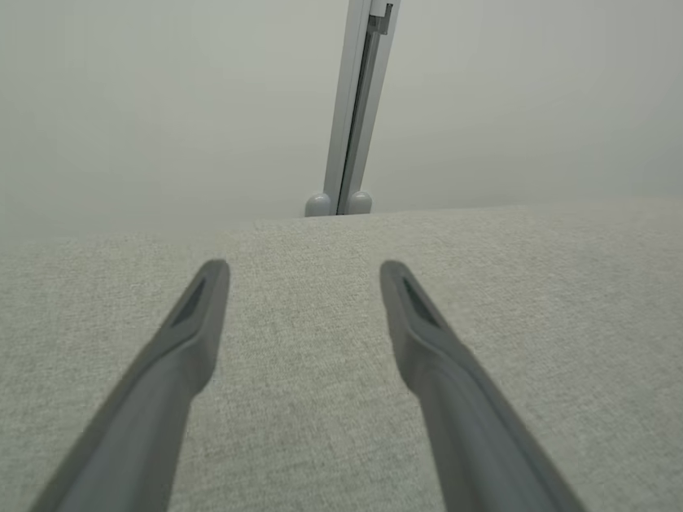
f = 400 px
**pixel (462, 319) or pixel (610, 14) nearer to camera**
pixel (462, 319)

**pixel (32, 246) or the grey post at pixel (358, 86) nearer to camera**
pixel (32, 246)

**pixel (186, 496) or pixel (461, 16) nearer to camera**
pixel (186, 496)

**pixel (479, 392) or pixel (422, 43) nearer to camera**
pixel (479, 392)

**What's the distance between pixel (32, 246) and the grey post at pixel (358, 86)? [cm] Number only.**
45.1

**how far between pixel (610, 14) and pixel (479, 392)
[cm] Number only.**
75.9

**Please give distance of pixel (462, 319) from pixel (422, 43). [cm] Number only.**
45.2

